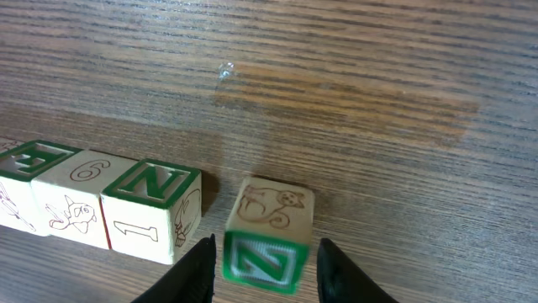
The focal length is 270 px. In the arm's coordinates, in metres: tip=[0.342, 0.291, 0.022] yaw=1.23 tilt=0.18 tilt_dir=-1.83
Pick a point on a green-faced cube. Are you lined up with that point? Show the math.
Green-faced cube: at (267, 236)
Spot straight below the gripper: (265, 250)
Gap right in the image ≈ 0.001 m
Gap up in the image ≈ 0.006 m
Image right, in the arm's axes = (cos(yaw), sin(yaw)) = (cos(1.23), sin(1.23)) = (0.334, 0.942)
Image up, in the arm's axes = (-sin(yaw), cos(yaw)) = (-0.942, 0.334)
Move = gap right * image right + gap up * image up = 0.001 * (0.334, 0.942) + 0.006 * (-0.942, 0.334) = (-0.005, 0.003) m
New position = tip + move = (0.342, 0.291) + (-0.005, 0.003) = (0.337, 0.294) m
Distance to move = sqrt((-0.005)^2 + 0.003^2) = 0.006 m
Lined up (within 0.02 m)? 0.006 < 0.02, so yes
